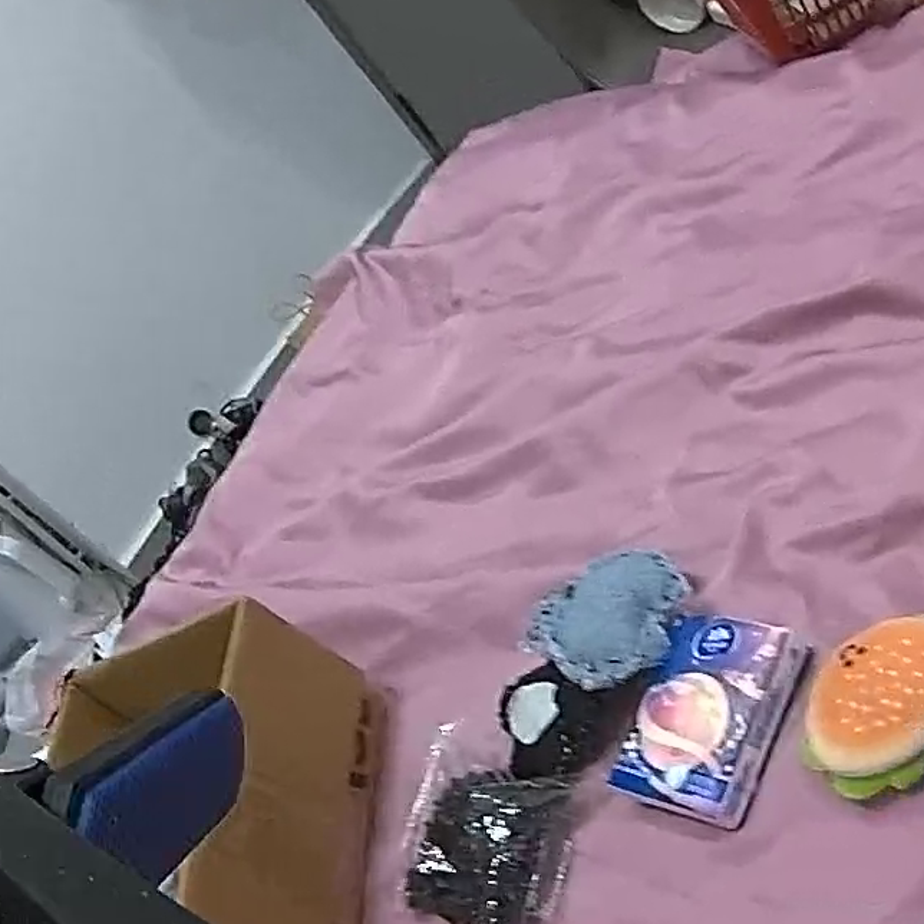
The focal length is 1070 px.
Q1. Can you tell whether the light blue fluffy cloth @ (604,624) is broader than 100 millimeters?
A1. no

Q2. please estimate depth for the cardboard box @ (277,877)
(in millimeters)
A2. 386 millimeters

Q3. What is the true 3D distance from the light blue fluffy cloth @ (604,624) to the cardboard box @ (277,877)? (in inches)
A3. 6.5 inches

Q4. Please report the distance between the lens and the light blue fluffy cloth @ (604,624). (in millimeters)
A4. 388 millimeters

